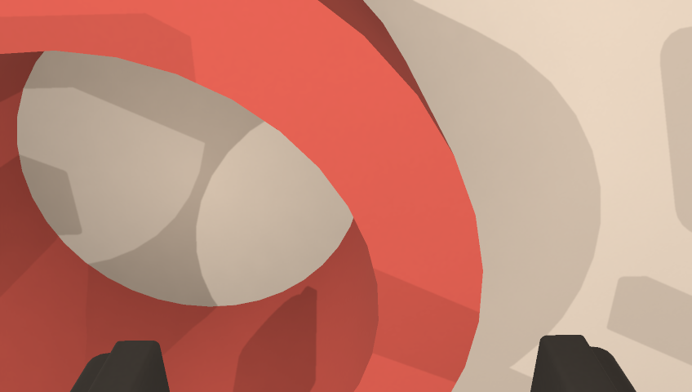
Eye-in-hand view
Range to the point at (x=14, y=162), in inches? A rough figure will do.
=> 4 in
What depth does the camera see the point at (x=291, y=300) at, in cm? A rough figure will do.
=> 13 cm
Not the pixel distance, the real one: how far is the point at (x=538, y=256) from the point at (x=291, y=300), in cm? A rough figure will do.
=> 6 cm
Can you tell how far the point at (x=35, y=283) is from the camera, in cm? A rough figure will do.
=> 11 cm
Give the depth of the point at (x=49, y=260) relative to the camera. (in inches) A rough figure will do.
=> 5 in
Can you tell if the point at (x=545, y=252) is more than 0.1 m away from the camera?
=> yep
